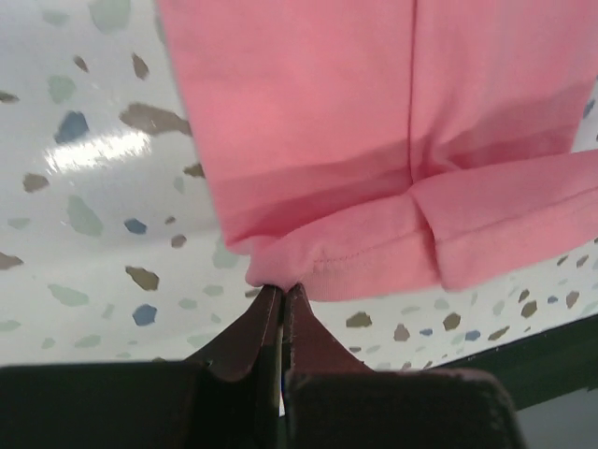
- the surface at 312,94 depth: 15.4 cm.
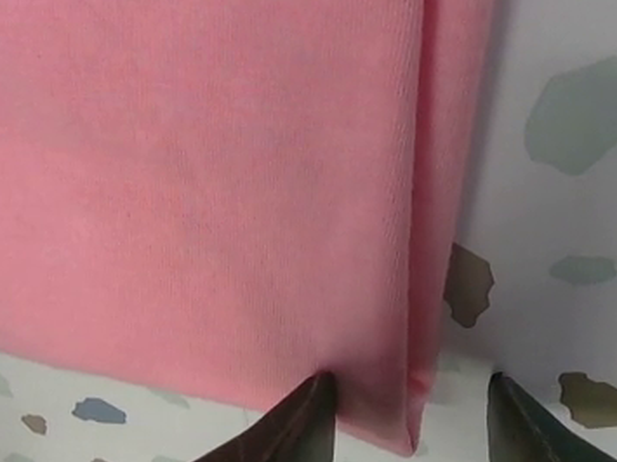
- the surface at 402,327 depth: 12.3 cm.
